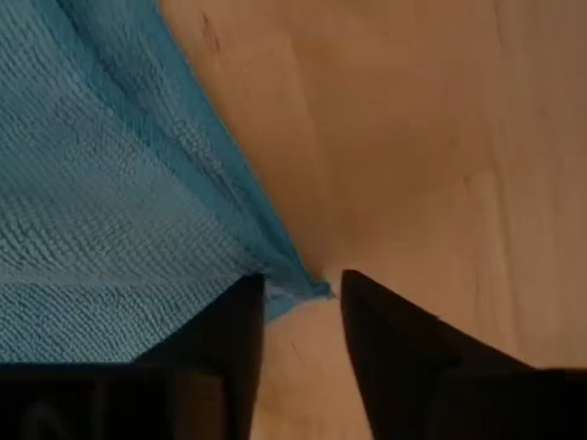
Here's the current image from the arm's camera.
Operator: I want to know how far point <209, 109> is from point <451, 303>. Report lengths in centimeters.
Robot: 9
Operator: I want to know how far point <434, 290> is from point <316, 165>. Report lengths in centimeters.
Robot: 5
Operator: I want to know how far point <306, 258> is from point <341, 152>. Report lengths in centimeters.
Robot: 3
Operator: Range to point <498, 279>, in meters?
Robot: 0.12
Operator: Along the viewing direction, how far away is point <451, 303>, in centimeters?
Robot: 12
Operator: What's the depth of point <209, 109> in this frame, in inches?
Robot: 4
